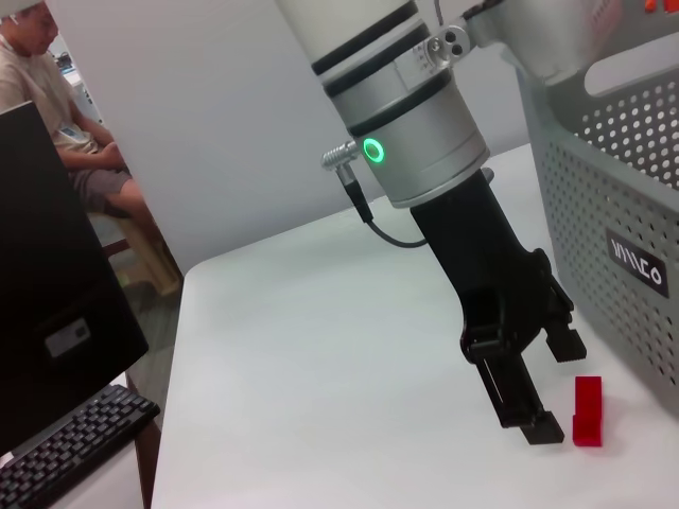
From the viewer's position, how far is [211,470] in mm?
461

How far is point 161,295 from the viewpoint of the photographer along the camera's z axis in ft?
8.319

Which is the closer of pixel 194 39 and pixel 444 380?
pixel 444 380

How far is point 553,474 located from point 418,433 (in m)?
0.092

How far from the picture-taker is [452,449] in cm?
40.7

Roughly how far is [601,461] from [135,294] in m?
2.484

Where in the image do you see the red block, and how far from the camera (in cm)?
(586, 410), 38.6 cm

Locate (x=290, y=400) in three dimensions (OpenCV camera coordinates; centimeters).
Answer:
(-4.3, 11.0, 49.9)

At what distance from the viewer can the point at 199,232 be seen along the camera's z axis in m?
0.797

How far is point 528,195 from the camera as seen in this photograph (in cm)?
65.8

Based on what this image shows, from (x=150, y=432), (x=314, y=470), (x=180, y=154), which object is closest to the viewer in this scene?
(x=314, y=470)

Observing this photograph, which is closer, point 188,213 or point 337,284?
point 337,284

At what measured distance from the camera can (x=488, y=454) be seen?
395mm

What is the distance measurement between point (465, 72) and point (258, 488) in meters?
0.523

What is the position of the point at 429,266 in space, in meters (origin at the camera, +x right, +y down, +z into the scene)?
(0.078, 0.008, 0.601)

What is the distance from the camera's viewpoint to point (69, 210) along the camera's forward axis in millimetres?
716

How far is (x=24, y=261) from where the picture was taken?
0.694 metres

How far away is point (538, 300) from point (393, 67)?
0.495 ft
